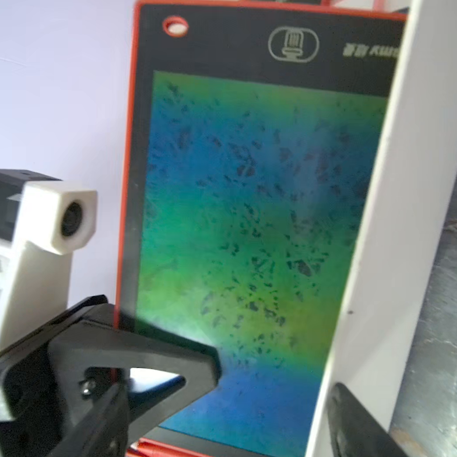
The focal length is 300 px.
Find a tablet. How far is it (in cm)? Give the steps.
Location: (259, 92)
Edges: (180, 447), (273, 3)
Apparent size = sqrt((273 - 180)^2 + (447 - 3)^2) = 454 px
Physical size ≈ 18.3 cm
Distance = focal length * physical size / apparent size = 300 * 18.3 / 454 = 12.1 cm
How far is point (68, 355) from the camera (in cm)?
13.0
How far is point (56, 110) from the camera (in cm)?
42.9
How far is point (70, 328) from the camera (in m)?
0.14
